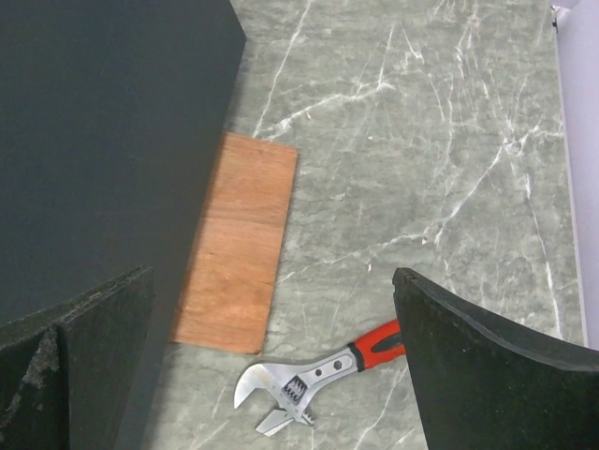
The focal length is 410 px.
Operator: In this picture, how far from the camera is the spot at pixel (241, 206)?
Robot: roughly 41.9 centimeters
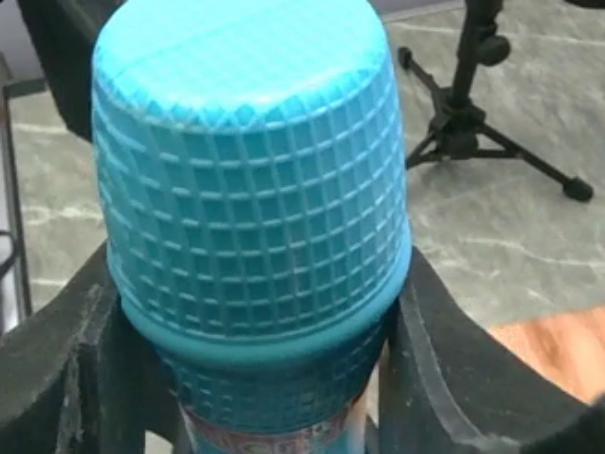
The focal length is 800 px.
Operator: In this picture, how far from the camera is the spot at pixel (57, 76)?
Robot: roughly 22.6 centimeters
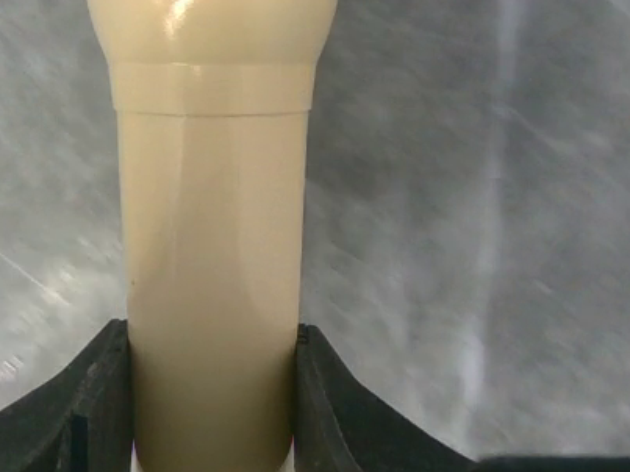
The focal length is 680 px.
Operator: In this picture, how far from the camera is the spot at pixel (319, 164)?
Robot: roughly 17.7 centimeters
